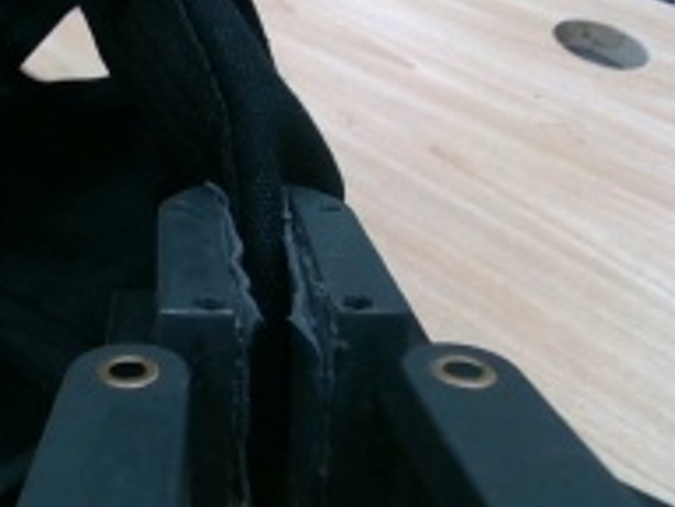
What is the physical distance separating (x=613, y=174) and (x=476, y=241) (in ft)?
0.288

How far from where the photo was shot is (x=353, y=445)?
0.081 meters

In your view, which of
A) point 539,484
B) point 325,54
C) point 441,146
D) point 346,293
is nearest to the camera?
point 539,484

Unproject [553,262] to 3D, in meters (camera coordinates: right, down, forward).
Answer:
(0.078, 0.002, 0.306)

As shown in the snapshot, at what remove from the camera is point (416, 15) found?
0.422 m

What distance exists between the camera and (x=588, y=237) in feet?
1.053

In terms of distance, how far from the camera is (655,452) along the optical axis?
0.840 ft

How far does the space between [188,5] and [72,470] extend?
0.194 feet

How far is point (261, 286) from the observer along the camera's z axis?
9.5 centimetres

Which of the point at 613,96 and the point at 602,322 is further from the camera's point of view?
the point at 613,96

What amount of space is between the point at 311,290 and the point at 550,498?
36 millimetres

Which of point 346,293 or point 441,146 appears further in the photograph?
point 441,146

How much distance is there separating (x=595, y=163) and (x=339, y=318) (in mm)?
304

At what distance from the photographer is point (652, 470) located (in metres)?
0.251

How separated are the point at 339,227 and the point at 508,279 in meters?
0.204

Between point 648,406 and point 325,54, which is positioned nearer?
point 648,406

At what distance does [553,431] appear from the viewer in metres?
0.068

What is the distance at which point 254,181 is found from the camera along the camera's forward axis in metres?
0.100

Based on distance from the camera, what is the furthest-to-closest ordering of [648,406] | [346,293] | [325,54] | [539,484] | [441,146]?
1. [325,54]
2. [441,146]
3. [648,406]
4. [346,293]
5. [539,484]

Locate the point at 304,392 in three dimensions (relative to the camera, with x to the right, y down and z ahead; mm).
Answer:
(-4, 15, 83)

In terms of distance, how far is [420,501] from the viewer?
71 millimetres

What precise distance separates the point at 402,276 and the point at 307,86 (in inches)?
4.59

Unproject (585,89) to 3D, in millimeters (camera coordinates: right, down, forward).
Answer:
(119, -82, 403)
